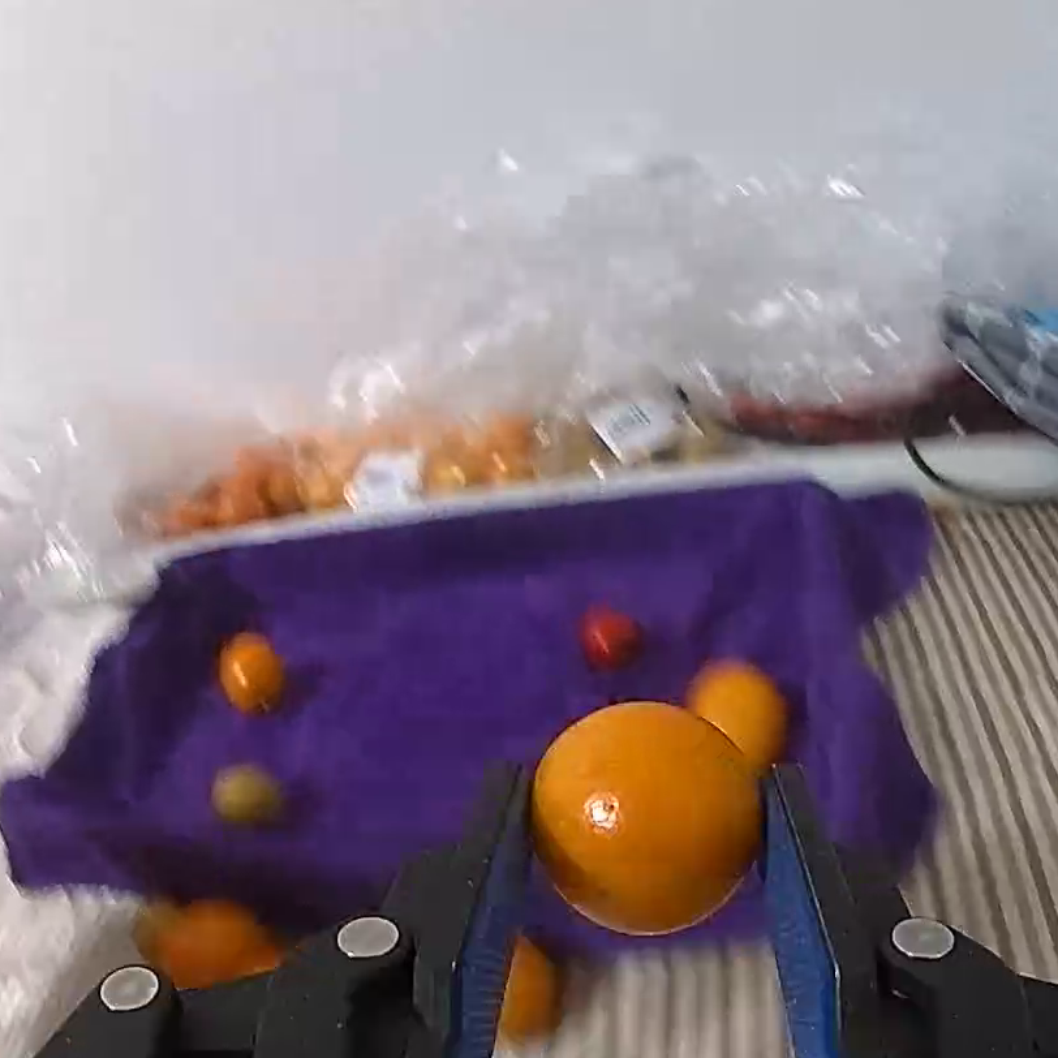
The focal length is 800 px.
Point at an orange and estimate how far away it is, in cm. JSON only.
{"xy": [646, 803], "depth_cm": 10.3}
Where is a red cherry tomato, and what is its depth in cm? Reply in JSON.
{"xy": [611, 639], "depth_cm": 30.4}
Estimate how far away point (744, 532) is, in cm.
34.3
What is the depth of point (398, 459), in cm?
47.4
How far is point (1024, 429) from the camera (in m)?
0.37
